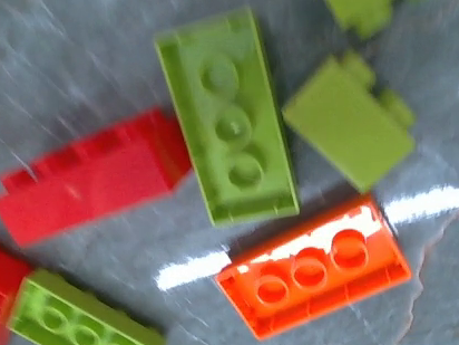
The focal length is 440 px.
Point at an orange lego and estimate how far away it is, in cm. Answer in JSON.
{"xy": [314, 268], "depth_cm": 16.0}
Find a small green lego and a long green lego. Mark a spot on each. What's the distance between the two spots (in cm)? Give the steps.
Small green lego: at (349, 122), depth ≈ 11.5 cm
Long green lego: at (226, 114), depth ≈ 14.0 cm
Gap in the image plane ≈ 3.5 cm
Depth gap = 14.0 − 11.5 = 2.5 cm
Distance = √(gap in the image plane² + depth gap²) = √(3.5² + 2.5²) = 4.3 cm
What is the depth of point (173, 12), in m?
0.142
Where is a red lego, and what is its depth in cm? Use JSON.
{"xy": [96, 175], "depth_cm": 13.4}
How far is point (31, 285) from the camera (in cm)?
18.0
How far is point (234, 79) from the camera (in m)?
0.134
